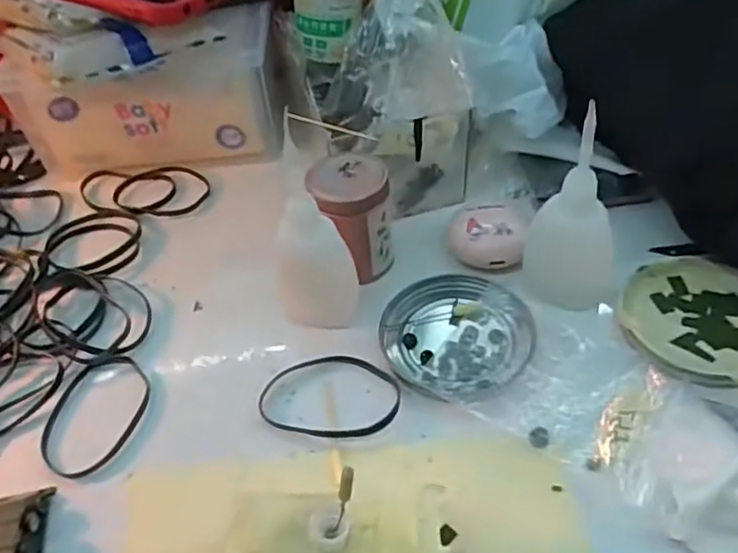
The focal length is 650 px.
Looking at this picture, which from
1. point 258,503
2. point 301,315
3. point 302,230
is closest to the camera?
point 258,503

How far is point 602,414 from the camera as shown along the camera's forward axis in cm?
29.4

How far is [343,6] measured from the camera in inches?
16.87

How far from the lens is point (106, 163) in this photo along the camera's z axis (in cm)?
46.7

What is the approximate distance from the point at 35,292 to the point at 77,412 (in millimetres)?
84

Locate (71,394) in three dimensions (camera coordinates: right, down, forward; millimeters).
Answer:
(-156, 62, 340)

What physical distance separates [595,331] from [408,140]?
0.149 metres

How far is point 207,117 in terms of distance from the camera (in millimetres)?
448

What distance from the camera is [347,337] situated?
35.0 cm

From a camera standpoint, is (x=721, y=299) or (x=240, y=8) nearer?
(x=721, y=299)

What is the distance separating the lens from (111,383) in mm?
340

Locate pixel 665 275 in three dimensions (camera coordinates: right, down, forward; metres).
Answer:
(0.165, -0.001, 0.359)

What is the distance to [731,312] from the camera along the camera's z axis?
34.0 centimetres

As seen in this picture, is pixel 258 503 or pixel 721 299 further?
pixel 721 299

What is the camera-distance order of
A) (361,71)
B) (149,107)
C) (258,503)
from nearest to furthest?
(258,503) → (361,71) → (149,107)

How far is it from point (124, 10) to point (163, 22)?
0.022 m

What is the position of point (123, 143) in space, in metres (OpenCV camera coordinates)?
(-0.173, -0.094, 0.455)

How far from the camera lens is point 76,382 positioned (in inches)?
13.54

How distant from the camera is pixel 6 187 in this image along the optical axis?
46.7 cm

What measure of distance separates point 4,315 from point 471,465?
0.891 ft

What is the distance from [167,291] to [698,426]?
0.293 meters

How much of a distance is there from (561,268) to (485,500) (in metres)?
0.124

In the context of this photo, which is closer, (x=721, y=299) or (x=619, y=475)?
(x=619, y=475)
